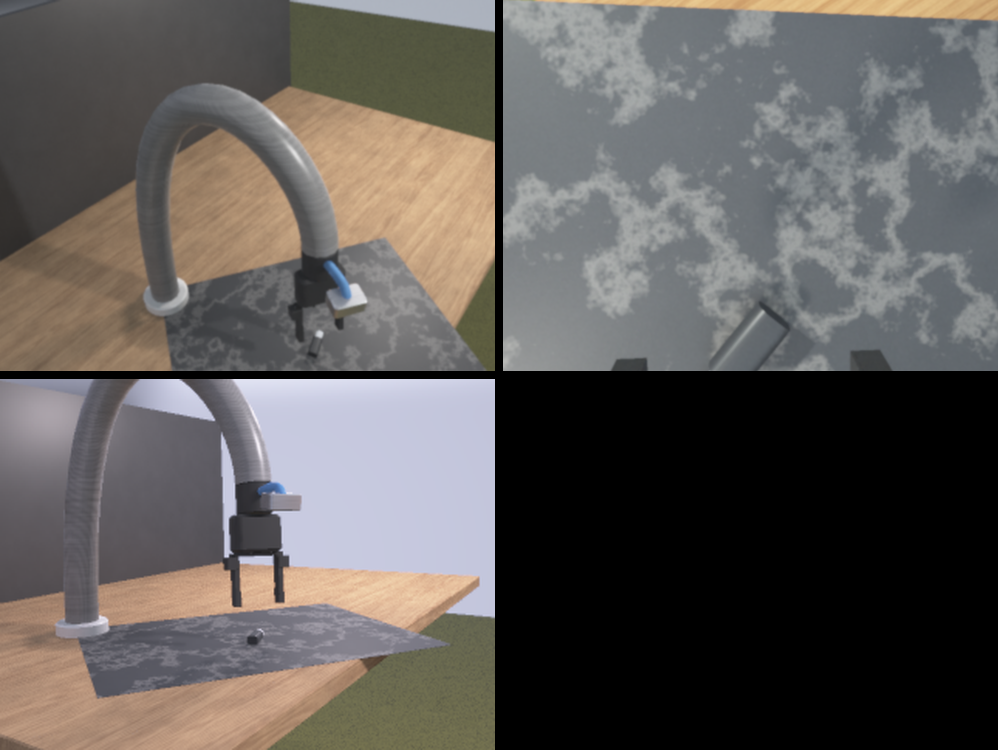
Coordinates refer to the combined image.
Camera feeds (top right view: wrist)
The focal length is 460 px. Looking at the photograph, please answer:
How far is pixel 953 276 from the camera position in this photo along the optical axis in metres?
0.21

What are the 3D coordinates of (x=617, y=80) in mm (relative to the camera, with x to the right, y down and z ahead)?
(-58, -46, 201)

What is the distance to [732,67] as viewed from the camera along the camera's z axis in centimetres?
20.3

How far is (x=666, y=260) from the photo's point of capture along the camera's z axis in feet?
0.68

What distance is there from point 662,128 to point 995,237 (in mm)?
159

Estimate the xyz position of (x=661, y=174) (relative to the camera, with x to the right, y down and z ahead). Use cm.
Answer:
(-4.0, -0.5, 20.4)

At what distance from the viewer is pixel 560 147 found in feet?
0.66

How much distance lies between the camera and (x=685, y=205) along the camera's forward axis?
8.08 inches

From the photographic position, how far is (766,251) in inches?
8.18

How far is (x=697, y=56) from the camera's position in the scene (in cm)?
20.2

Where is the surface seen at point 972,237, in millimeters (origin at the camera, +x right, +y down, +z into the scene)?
(101, 24, 211)

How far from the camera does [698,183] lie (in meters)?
0.20

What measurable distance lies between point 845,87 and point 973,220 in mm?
84

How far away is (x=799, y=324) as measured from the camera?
210mm

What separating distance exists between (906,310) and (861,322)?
0.85 inches
